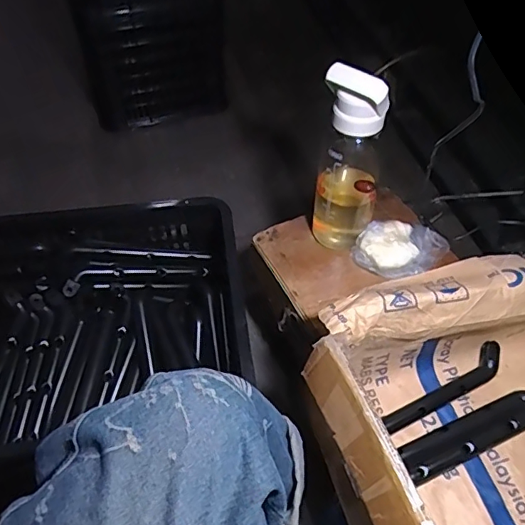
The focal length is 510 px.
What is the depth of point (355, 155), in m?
0.681
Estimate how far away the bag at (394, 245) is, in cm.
77.0
